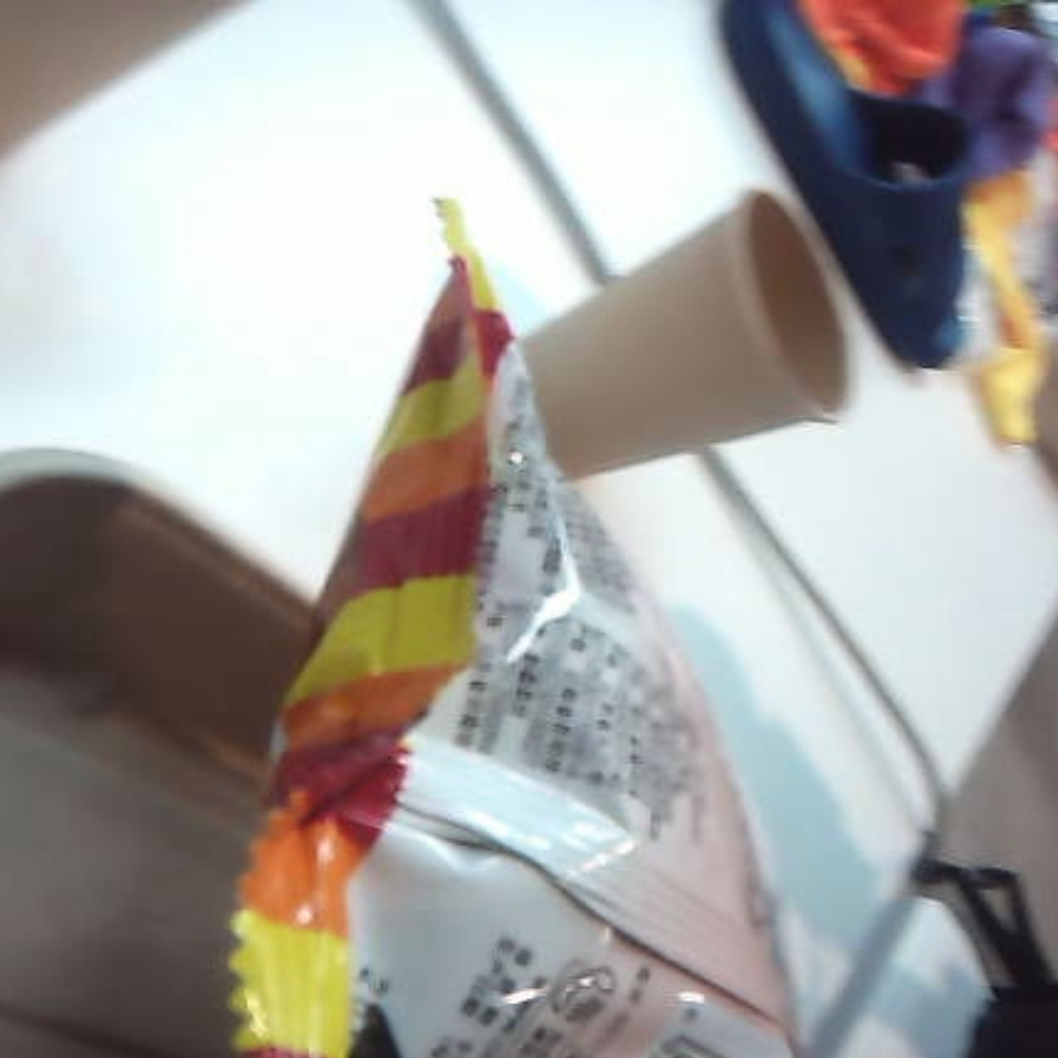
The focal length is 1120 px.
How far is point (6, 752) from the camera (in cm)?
21.7
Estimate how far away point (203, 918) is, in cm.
24.0
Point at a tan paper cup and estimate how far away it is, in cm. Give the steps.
Location: (715, 344)
Edges: (660, 255), (711, 442)
Span in the image = √((711 − 660)² + (442 − 255)²) = 194 px
True span ≈ 5.7 cm
Distance from the camera = focal length × true span ÷ span in the image = 1120 × 5.7 ÷ 194 = 32.9 cm
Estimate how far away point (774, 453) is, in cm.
53.9
